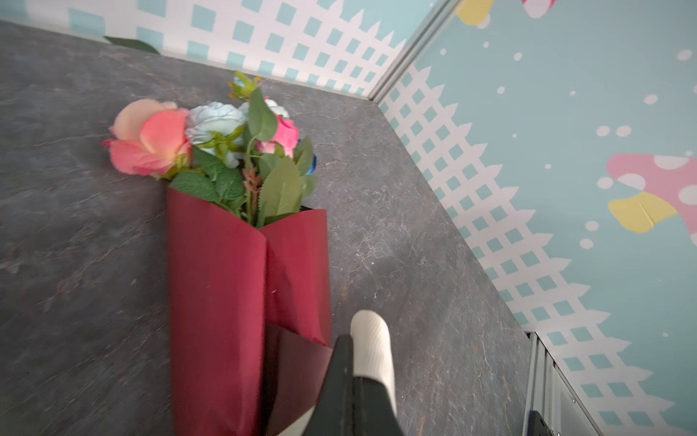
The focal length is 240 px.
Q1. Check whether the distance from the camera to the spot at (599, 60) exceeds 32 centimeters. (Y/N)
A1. Y.

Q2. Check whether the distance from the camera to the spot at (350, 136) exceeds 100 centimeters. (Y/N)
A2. N.

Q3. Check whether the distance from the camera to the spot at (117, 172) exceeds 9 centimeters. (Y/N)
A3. Y.

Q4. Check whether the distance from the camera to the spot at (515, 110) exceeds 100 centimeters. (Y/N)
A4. N.

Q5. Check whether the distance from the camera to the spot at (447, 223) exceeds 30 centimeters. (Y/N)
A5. Y.

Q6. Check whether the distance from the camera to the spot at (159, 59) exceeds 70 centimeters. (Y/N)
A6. N.

